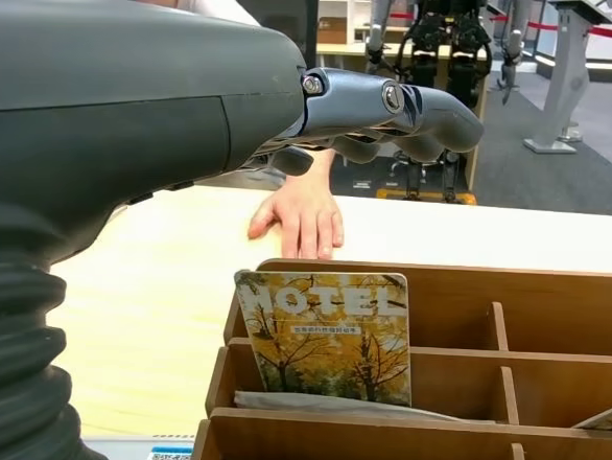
Q: How wide should I open the fingers to get around the hotel room key card at (329, 335) (centimetres)?
A: 4.9 cm
Q: Camera-to-hotel room key card at (329, 335) range (centimetres)?
A: 13.7 cm
